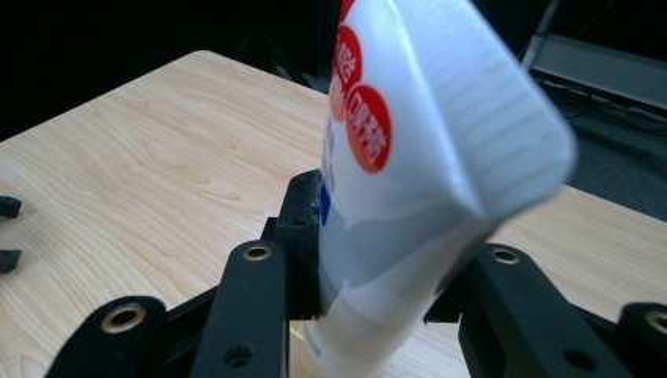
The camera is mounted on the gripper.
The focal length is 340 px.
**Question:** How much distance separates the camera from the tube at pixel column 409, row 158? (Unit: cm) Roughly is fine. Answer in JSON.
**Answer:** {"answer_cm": 5}

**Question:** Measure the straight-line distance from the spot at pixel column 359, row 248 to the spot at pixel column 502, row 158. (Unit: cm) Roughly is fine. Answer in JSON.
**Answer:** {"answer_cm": 3}

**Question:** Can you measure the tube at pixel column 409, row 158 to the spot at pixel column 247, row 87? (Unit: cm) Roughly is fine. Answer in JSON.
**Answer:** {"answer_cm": 55}

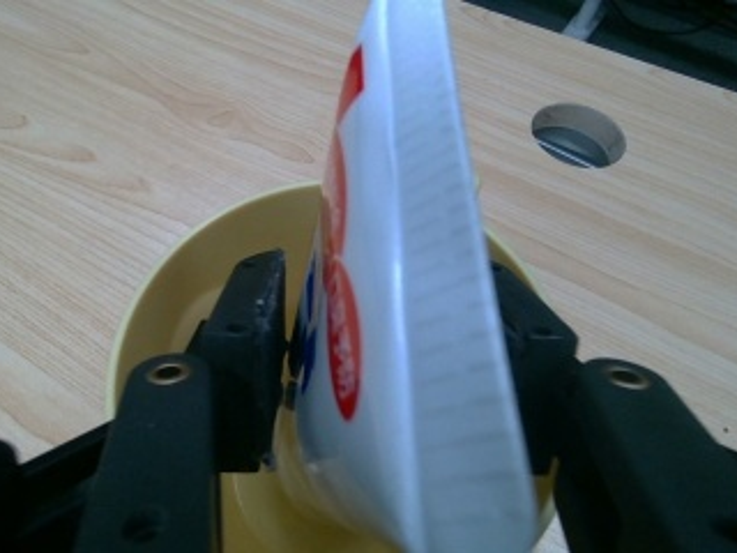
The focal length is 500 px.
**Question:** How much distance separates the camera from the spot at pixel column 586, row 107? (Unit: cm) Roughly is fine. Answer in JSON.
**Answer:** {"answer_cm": 29}

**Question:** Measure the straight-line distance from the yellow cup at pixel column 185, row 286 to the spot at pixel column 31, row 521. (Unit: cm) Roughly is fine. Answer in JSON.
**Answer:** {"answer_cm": 6}

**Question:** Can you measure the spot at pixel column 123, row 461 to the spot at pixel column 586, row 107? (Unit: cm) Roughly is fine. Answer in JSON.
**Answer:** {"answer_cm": 31}

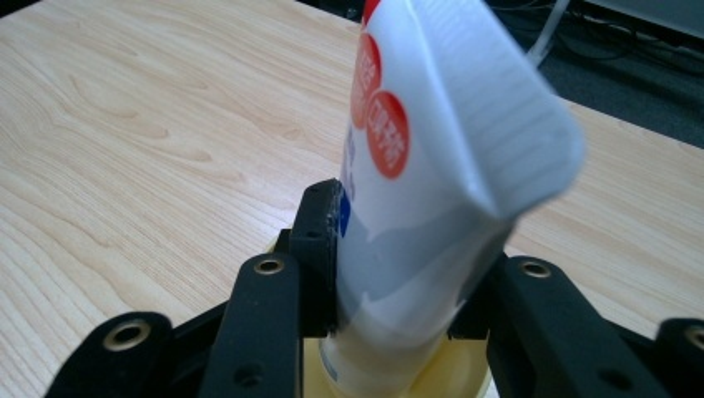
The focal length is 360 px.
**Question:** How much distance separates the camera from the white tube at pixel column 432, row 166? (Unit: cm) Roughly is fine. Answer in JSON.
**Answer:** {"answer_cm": 5}

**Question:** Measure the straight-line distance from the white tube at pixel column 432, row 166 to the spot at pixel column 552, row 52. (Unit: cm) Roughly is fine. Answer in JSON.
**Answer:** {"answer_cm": 178}

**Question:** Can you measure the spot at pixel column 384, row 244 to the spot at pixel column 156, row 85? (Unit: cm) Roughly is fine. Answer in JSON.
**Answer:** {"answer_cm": 35}

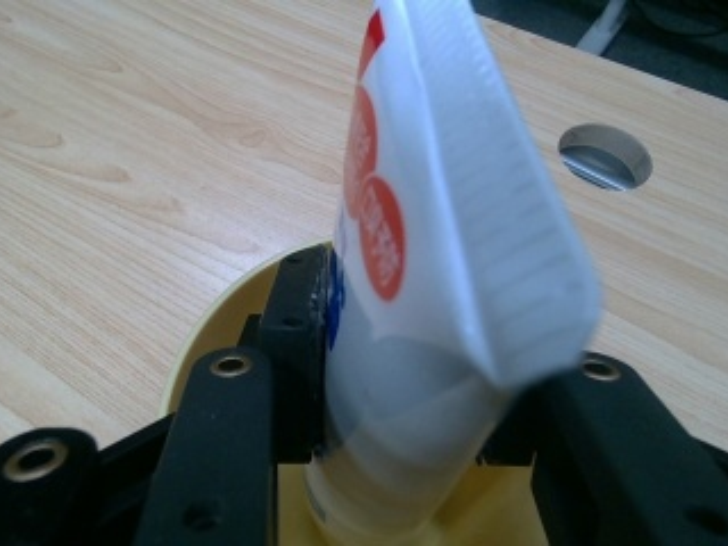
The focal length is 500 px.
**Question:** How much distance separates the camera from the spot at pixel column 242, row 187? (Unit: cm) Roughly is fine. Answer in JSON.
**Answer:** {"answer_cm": 25}

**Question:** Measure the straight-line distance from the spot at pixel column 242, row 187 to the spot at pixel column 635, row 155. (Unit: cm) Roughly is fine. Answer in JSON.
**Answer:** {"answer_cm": 22}

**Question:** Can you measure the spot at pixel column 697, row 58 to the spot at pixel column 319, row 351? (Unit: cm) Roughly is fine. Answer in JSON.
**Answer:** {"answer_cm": 175}

